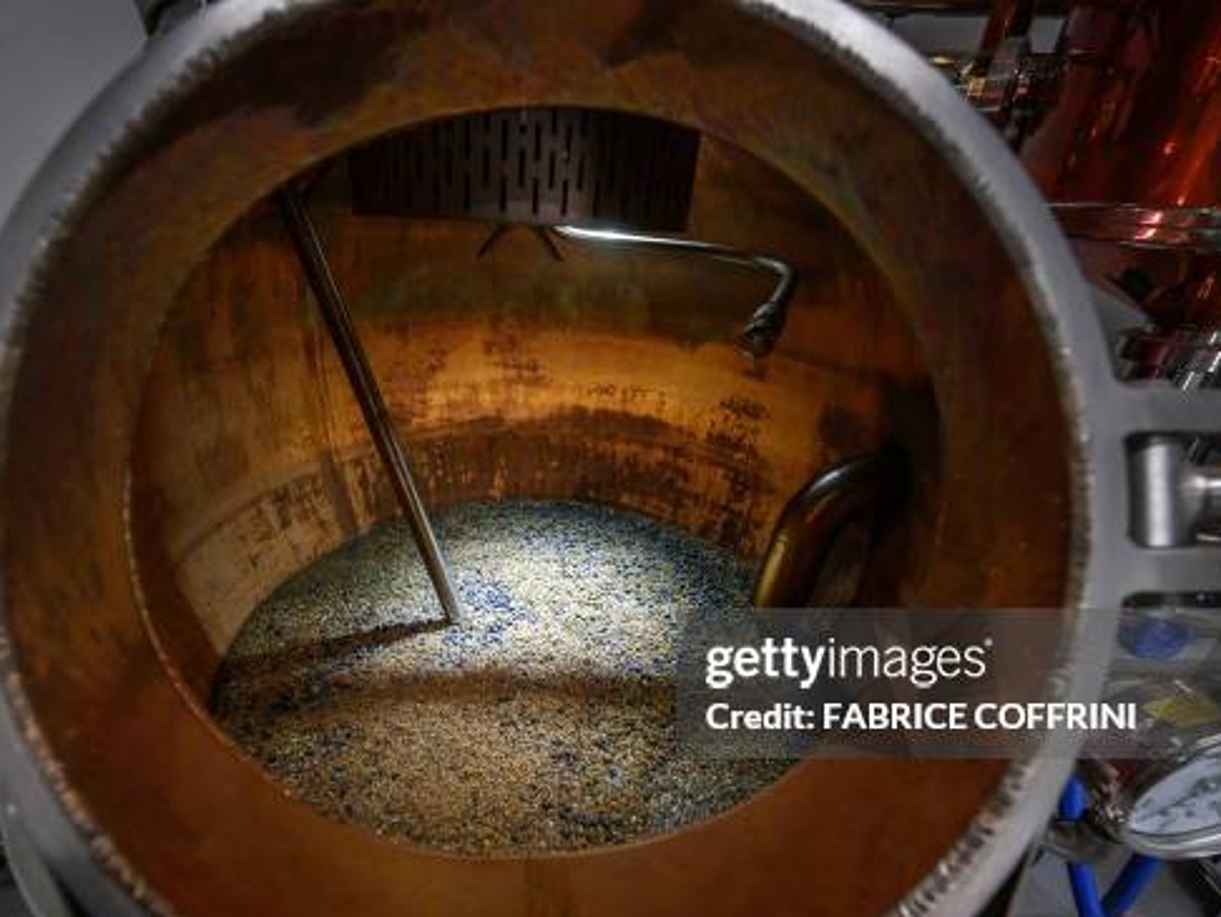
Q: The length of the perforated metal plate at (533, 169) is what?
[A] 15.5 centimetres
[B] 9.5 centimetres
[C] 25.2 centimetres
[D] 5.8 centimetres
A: C
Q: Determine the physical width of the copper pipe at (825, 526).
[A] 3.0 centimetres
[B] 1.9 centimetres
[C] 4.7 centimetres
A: C
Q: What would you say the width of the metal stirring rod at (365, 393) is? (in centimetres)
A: 1.7 centimetres
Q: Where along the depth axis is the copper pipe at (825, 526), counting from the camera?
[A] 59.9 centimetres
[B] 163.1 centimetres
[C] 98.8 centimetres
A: A
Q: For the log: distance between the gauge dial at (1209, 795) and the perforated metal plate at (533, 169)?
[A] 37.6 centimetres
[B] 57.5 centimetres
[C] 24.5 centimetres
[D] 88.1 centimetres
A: B
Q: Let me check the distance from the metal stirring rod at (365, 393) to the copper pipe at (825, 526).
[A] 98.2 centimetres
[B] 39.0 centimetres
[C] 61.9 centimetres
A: B
